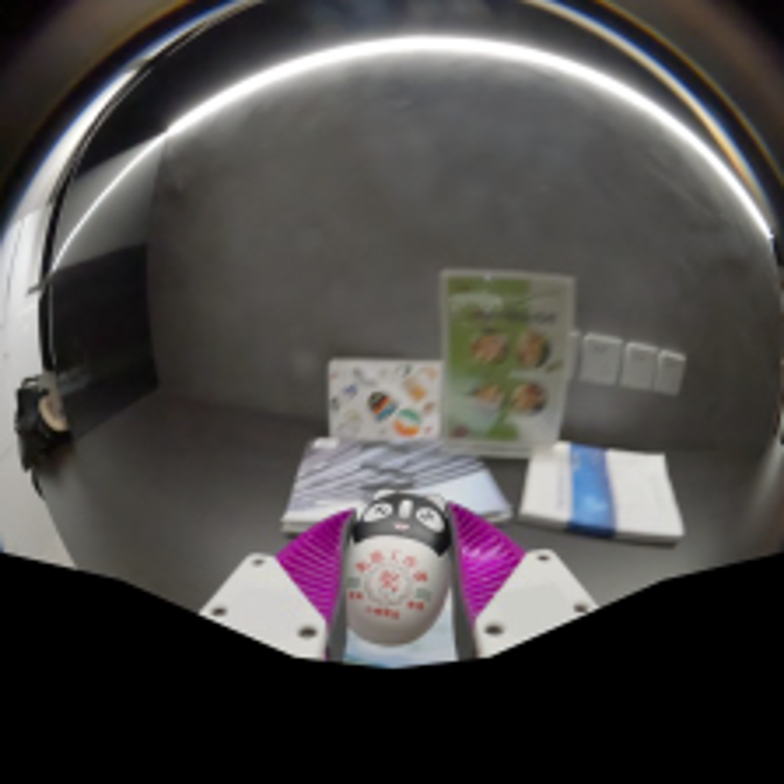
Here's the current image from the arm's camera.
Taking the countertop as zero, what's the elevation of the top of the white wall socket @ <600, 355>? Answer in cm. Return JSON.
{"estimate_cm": 23.0}
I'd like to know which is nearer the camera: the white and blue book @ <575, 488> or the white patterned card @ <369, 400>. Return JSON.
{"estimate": "white and blue book"}
